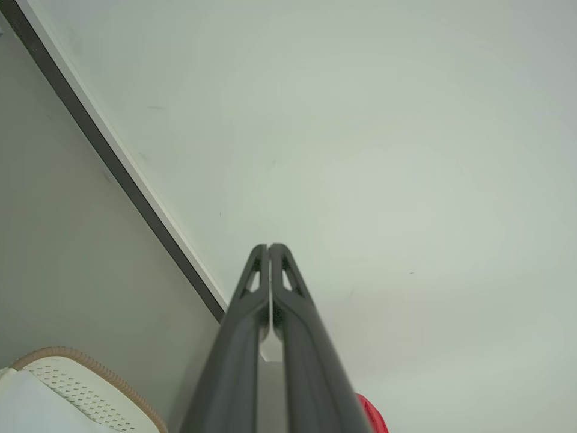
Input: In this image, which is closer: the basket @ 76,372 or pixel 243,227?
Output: basket @ 76,372
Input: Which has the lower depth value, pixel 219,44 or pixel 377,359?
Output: pixel 219,44
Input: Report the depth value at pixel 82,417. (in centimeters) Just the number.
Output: 39.2
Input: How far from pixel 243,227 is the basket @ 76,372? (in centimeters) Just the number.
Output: 46.0
